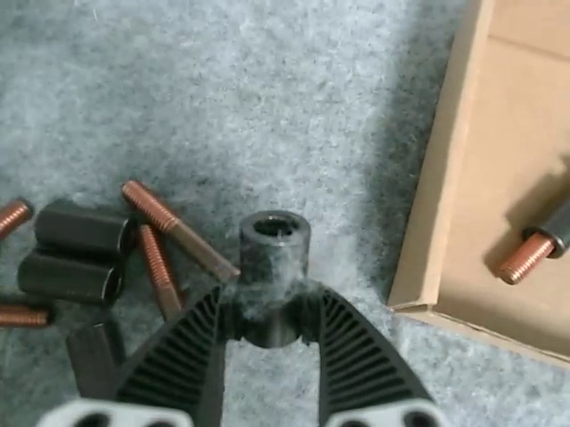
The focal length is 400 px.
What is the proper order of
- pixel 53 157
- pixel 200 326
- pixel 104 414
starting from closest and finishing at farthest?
pixel 104 414, pixel 200 326, pixel 53 157

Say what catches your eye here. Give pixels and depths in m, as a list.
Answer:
- black sleeve [273, 242]: 0.107 m

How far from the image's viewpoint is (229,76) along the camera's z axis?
0.192 metres

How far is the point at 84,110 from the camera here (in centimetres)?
18.3

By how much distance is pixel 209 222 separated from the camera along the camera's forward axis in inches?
6.80

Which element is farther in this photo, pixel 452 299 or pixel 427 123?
pixel 427 123

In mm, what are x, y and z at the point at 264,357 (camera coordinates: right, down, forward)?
(-13, 57, 160)

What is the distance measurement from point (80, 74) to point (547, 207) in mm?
223

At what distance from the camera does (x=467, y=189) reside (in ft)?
0.596

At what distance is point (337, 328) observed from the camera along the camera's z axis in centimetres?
10.5

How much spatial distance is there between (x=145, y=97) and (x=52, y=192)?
0.191 feet

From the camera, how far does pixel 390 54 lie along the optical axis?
0.662 ft

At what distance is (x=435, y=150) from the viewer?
0.165 m

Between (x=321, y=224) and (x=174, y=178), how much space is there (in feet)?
0.224

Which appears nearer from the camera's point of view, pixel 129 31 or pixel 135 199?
pixel 135 199

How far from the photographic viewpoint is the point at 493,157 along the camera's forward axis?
0.613ft

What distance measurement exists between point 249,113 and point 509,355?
0.503 feet

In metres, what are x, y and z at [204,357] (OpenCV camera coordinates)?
(-0.021, 0.033, 0.092)
